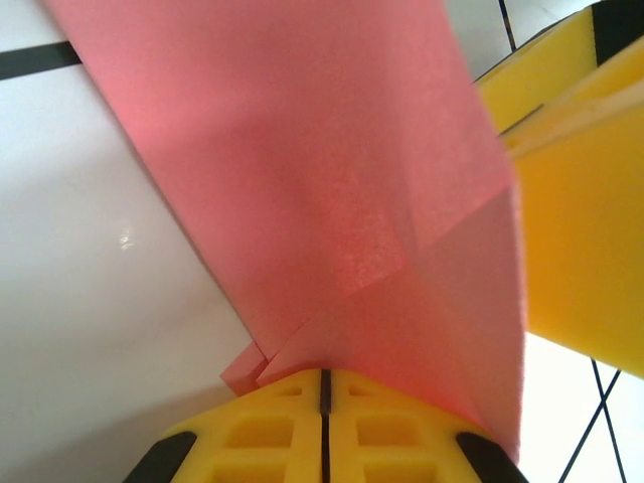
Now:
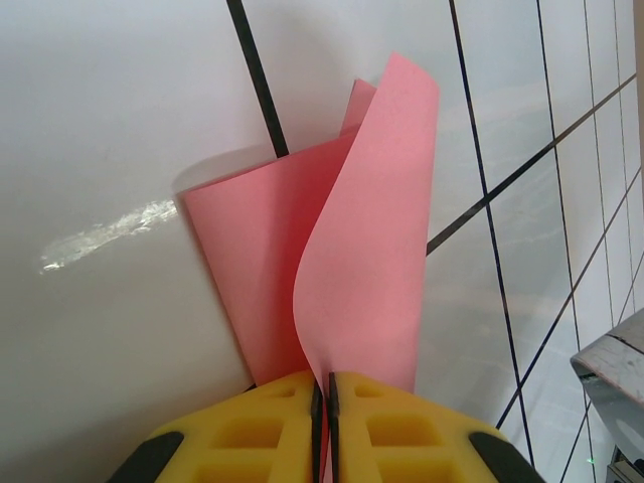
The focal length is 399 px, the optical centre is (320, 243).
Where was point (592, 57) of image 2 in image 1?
out of view
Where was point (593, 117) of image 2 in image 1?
out of view
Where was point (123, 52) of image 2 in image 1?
out of view
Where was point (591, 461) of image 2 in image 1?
out of view
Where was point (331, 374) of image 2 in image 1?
on the gripper
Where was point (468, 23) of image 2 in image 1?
out of view
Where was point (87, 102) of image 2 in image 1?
out of view
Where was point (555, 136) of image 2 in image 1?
out of view
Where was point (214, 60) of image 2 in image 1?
out of view
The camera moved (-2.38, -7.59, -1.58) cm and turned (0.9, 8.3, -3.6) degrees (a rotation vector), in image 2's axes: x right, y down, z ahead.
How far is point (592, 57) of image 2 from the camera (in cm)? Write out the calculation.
Match in image 1: out of view, so can't triangulate
Depth by eye ≈ 28.9 cm
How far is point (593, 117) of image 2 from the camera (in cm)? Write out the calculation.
Match in image 1: out of view, so can't triangulate
Depth by eye ≈ 29.4 cm
